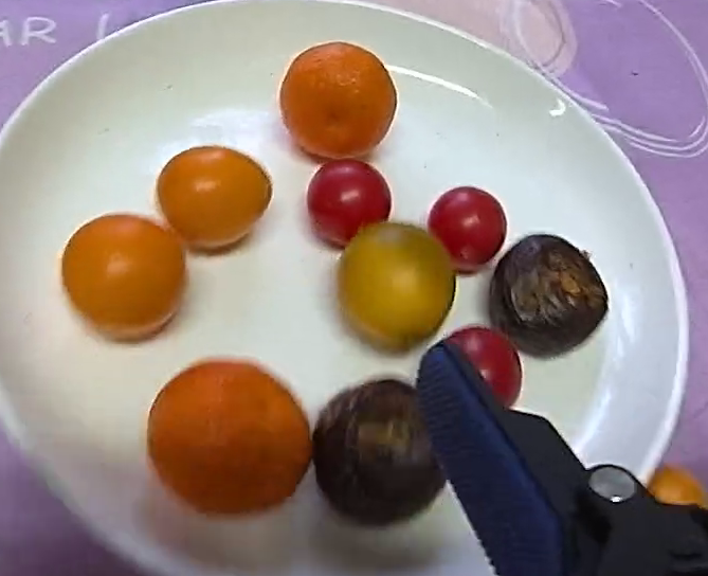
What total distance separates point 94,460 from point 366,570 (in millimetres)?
80

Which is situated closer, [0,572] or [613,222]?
[0,572]

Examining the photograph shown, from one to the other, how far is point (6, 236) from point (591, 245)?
0.223 metres

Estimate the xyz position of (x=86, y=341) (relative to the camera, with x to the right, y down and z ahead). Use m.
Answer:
(-0.084, 0.019, 0.195)

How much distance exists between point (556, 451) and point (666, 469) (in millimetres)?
128

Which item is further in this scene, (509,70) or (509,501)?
(509,70)

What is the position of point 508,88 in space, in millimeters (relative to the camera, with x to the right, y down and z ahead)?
(74, -87, 283)

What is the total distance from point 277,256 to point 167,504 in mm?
100

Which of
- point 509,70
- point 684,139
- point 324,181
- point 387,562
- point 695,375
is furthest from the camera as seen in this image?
point 684,139

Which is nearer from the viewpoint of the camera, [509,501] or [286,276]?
[509,501]

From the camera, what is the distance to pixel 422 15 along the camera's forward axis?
1.096 feet

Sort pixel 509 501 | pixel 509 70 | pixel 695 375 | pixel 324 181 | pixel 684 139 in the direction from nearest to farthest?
pixel 509 501, pixel 324 181, pixel 695 375, pixel 509 70, pixel 684 139

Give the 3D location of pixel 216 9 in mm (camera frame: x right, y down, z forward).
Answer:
(-57, -122, 262)

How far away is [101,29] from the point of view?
0.277 meters

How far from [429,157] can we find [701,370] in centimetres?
15.3

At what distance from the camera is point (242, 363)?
0.560ft

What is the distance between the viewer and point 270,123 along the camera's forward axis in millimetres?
263

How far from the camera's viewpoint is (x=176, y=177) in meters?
0.209

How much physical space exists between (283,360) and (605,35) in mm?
291

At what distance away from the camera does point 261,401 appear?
0.538ft

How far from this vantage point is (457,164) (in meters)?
0.275

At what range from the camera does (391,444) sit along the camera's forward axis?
0.566 feet

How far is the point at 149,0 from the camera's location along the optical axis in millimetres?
300
